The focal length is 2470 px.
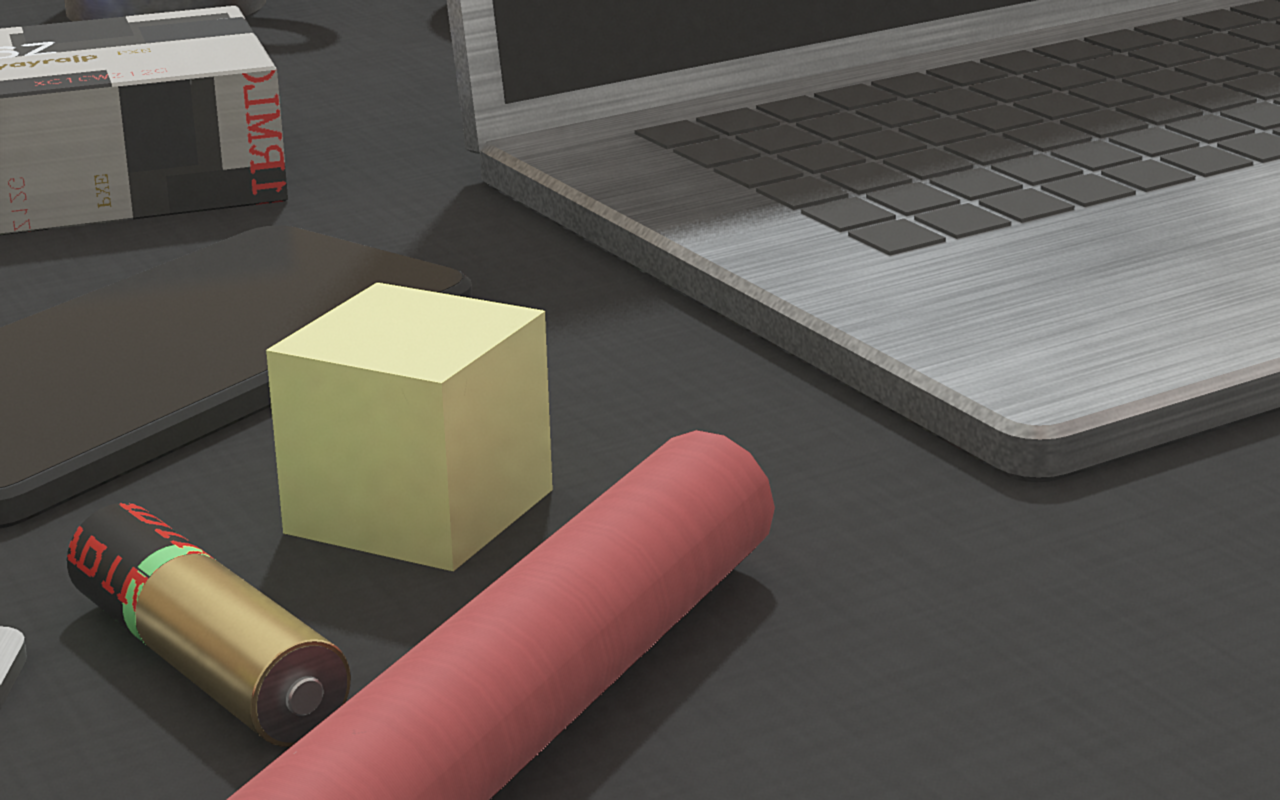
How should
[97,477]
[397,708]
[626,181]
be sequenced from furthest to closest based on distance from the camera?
[626,181], [97,477], [397,708]

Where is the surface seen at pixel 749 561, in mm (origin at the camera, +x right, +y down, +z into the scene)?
(20, 29, 447)

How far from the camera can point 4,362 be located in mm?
520

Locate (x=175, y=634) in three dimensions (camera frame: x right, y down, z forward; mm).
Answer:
(-76, 38, 402)

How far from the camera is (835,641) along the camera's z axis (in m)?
0.419

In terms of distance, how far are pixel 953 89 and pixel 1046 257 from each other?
0.421 ft

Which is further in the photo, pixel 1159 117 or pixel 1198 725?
pixel 1159 117

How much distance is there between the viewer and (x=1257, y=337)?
0.506 meters

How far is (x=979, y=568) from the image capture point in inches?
17.41

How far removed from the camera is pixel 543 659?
374 mm

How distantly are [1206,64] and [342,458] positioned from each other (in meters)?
0.334

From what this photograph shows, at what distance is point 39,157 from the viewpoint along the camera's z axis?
613 millimetres

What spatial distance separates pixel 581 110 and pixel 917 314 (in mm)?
161

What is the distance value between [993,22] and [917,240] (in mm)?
177

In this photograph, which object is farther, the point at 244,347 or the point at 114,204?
the point at 114,204

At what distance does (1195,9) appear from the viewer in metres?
0.743

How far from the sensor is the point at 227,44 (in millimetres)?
642
